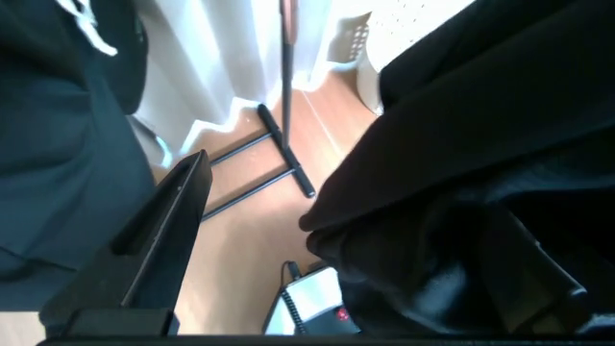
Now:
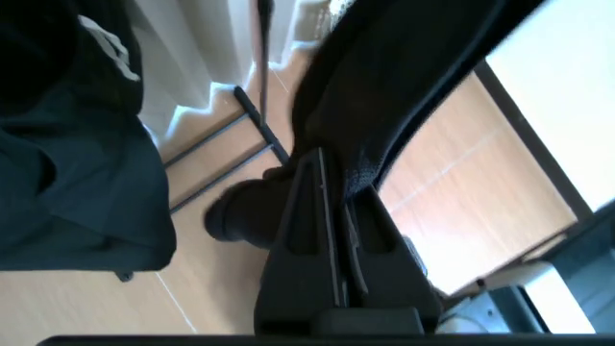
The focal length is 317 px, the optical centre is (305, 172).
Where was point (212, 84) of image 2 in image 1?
[235, 98]
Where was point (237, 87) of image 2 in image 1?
[261, 105]
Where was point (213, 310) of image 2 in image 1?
out of view
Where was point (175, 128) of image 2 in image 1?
[192, 144]
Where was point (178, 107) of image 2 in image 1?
[196, 121]
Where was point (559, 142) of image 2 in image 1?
out of view
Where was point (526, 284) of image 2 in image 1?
out of view
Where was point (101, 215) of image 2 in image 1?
[29, 229]
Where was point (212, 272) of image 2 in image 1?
[211, 308]
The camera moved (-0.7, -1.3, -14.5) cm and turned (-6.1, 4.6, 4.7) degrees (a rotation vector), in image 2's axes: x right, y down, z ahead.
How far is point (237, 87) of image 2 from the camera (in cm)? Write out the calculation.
Same point in image 1: (261, 105)
Lens distortion: small
With the camera's turn undone = (261, 105) rotated by (6.1, -4.6, -4.7) degrees = (226, 73)
Shift in y = 73 - 87 = -14 px
Pixels from centre = 73 - 172 = -99 px
Depth = (focal length × move down - pixels from centre × move ahead) / shift = (317 × (-1.3) - (-99) × (-14.5)) / (-14) = (-412.1 - 1435.5) / (-14) = -1847.6 / (-14) = 132.0 cm
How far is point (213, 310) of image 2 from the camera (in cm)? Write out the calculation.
Same point in image 1: out of view, so can't triangulate
Depth ≈ 119.1 cm
